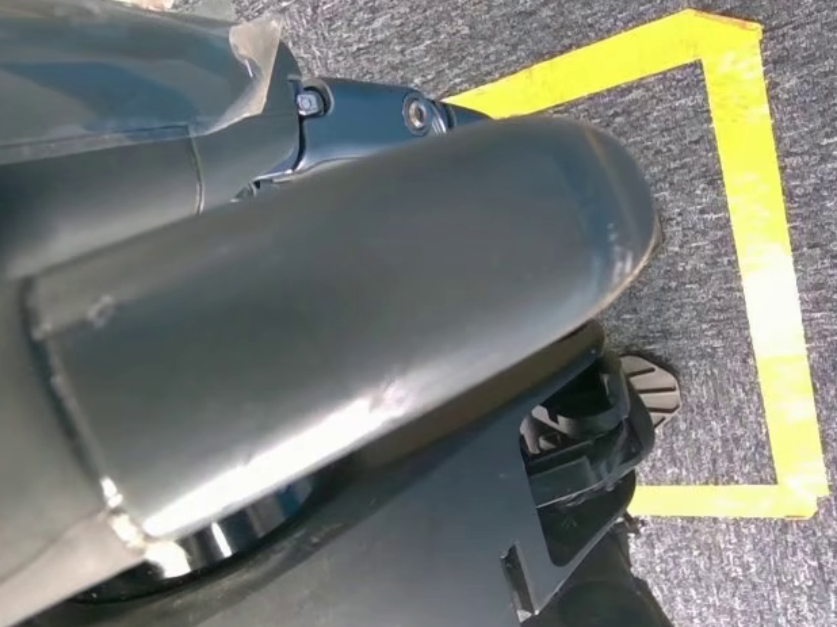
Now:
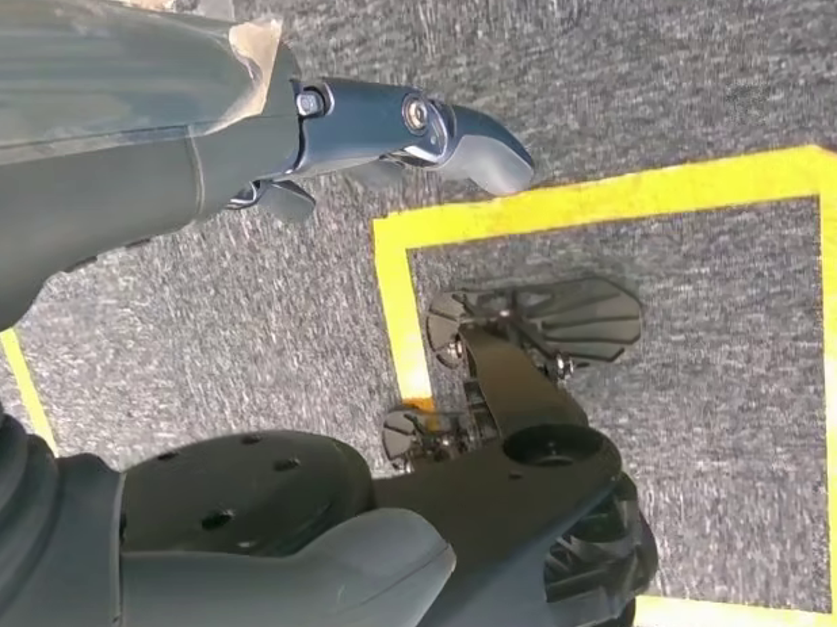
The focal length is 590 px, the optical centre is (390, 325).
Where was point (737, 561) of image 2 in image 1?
[683, 442]
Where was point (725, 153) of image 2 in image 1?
[606, 33]
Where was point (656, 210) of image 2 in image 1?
[552, 102]
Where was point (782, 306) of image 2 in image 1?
[684, 180]
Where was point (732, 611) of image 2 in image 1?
[685, 492]
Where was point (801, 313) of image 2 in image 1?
[703, 185]
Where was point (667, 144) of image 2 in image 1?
[551, 33]
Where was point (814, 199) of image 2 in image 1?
[697, 65]
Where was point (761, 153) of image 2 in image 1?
[640, 27]
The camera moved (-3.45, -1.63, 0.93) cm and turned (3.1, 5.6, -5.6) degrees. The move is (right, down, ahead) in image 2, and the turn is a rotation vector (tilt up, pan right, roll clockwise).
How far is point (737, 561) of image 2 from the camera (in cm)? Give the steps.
In image 1: (683, 442)
Lens distortion: small
Corrected for the turn = (683, 442) rotated by (-3.1, -5.6, 5.6) degrees = (604, 495)
Disparity in x = 604 − 737 = -133 px
Pixels from centre = 604 − 390 = 214 px
Depth = (focal length × move right − pixels from centre × move ahead) / disparity = (590 × (-3.45) − 214 × 0.93) / (-133) = (-2035.5 − 199.02) / (-133) = -2234.52 / (-133) = 16.8 cm
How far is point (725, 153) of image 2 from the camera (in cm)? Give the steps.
In image 1: (606, 33)
Lens distortion: small
Corrected for the turn = (606, 33) rotated by (-3.1, -5.6, 5.6) degrees = (563, 98)
Disparity in x = 563 − 725 = -162 px
Pixels from centre = 563 − 390 = 173 px
Depth = (focal length × move right − pixels from centre × move ahead) / disparity = (590 × (-3.45) − 173 × 0.93) / (-162) = (-2035.5 − 160.89) / (-162) = -2196.39 / (-162) = 13.6 cm
